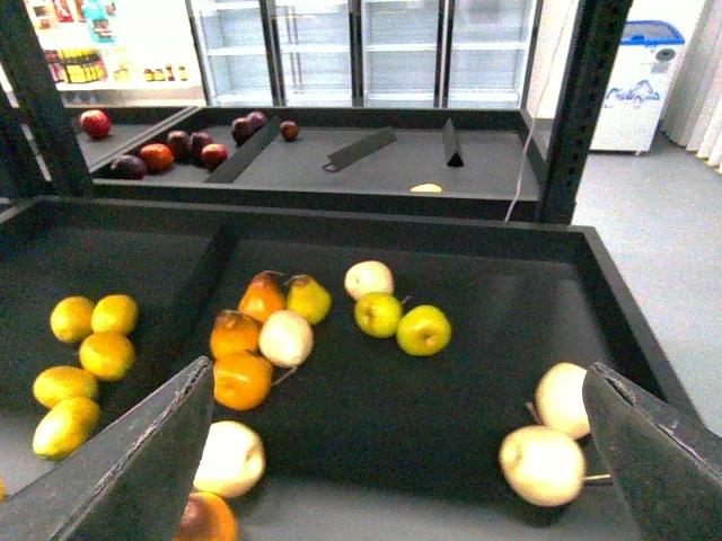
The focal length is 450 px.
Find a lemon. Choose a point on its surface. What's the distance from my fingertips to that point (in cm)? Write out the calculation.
Where the fingertips would meet: at (396, 376), depth ≈ 10.0 cm
Lemon: at (106, 354), depth ≈ 62.8 cm
Ahead = object depth − fingertip depth = 62.8 − 10.0 = 52.8 cm
Right of the fingertips ≈ -36.7 cm
Down from the fingertips ≈ 8.8 cm
Distance = √(ahead² + right² + down²) = √(52.8² + (-36.7)² + 8.8²) = 64.9 cm
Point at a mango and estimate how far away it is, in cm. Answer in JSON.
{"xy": [65, 427], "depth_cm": 53.0}
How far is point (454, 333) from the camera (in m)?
0.718
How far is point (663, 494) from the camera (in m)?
0.077
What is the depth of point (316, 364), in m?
0.664
